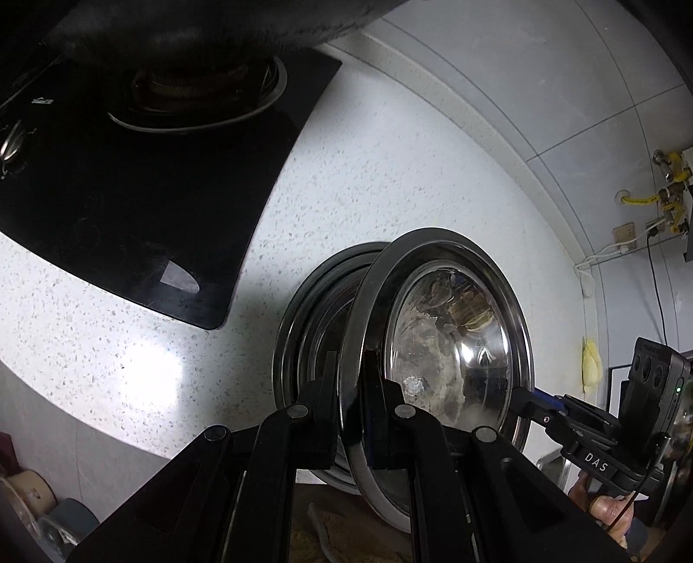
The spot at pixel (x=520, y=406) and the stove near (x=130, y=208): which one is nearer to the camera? the stove near (x=130, y=208)
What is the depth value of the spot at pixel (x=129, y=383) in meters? approximately 0.120 m
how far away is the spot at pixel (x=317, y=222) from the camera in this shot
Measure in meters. approximately 0.212 m
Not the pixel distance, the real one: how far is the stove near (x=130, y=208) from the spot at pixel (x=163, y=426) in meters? approximately 0.151 m
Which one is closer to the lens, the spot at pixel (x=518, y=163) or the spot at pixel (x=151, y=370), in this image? the spot at pixel (x=151, y=370)
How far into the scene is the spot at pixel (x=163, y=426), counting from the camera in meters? approximately 0.125 m
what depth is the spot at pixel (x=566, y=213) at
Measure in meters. approximately 0.525 m
